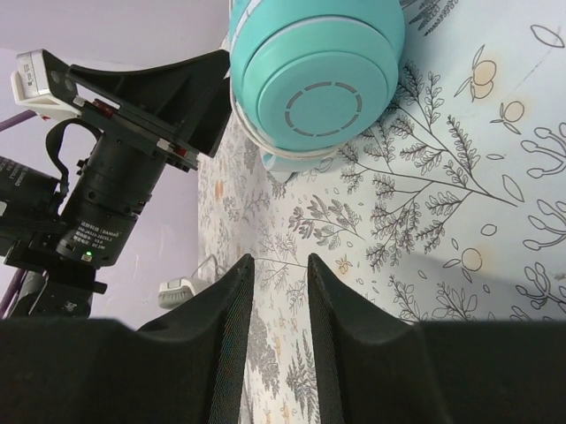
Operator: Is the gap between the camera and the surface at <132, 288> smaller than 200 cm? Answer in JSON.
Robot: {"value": true}
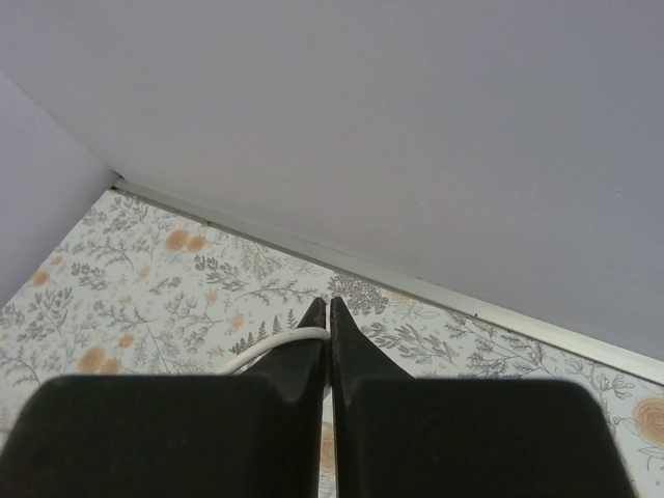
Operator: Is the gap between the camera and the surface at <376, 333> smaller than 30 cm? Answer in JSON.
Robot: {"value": false}
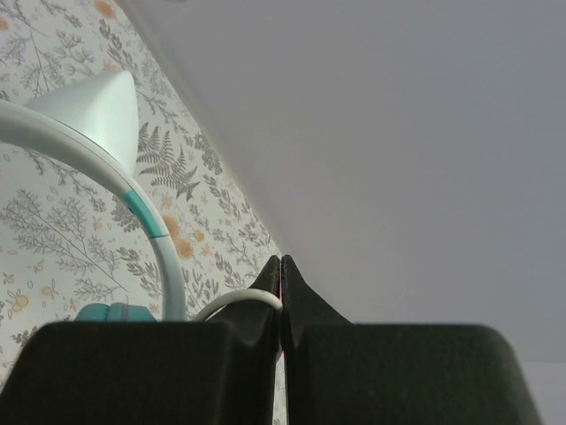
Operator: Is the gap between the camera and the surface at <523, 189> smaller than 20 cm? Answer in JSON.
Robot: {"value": false}
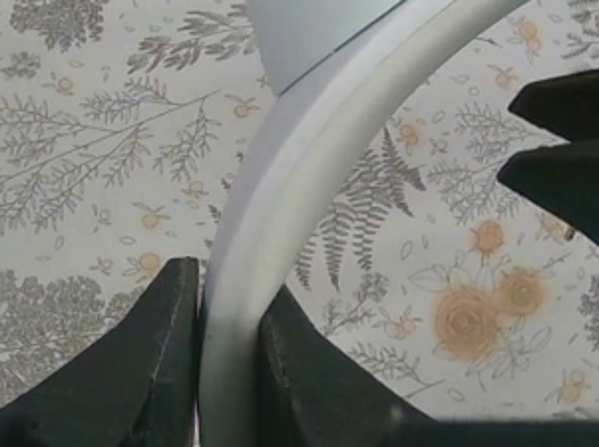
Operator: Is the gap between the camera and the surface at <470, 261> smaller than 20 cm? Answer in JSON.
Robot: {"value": false}
